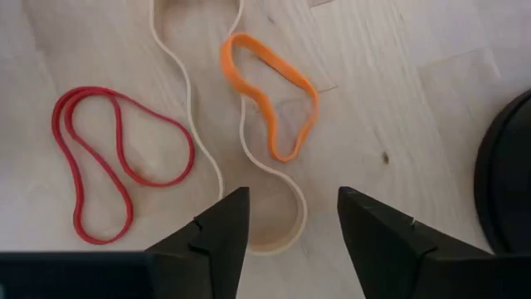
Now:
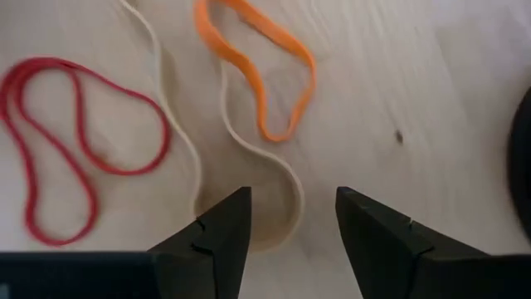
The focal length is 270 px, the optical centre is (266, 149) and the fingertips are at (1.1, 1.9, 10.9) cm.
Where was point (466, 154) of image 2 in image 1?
[441, 173]
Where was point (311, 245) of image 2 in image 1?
[312, 247]
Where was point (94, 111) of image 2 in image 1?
[132, 133]
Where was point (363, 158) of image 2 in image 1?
[356, 175]
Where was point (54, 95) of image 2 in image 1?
[98, 118]
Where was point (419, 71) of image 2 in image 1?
[404, 102]
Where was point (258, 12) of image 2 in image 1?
[269, 51]
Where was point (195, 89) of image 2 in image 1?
[217, 115]
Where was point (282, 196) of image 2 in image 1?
[288, 205]
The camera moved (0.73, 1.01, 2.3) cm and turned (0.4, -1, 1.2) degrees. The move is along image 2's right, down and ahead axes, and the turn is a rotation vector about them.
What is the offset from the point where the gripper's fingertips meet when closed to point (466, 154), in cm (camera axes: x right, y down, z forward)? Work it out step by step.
In image 1: (441, 173)
Lens distortion: small
With the camera's turn undone = (441, 173) rotated by (-0.4, 1, -1.2) degrees = (448, 171)
Shift in x = 448 - 466 = -18 px
Pixels from centre = 448 - 266 = 182 px
Depth = (focal length · move right - pixels from centre · move ahead) / shift = (270 · 0.73 - 182 · 2.3) / (-18) = (197.1 - 418.6) / (-18) = -221.5 / (-18) = 12.3 cm
Right of the camera ≈ 9.3 cm
Down from the camera ≈ 0.2 cm
From the fingertips = (right, down, depth) - fingertips = (9.3, 0.2, 12.3) - (1.1, 1.9, 10.9) = (8.2, -1.7, 1.4) cm
Between the fingers? no
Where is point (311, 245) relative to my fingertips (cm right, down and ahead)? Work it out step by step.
In image 1: (312, 247)
Lens distortion: small
With the camera's turn undone = (312, 247) rotated by (-0.4, 1, -1.2) degrees = (319, 248)
Shift in x = 319 - 311 = 8 px, too small to triangulate
Depth by eye ≈ 11.7 cm
Right of the camera = (x - centre x) · depth / focal length = (311 - 266) · 11.7 / 270 = 1.9 cm
Down from the camera = (y - centre y) · depth / focal length = (245 - 149) · 11.7 / 270 = 4.2 cm
From the fingertips = (right, down, depth) - fingertips = (1.9, 4.2, 11.7) - (1.1, 1.9, 10.9) = (0.8, 2.3, 0.8) cm
Between the fingers? no
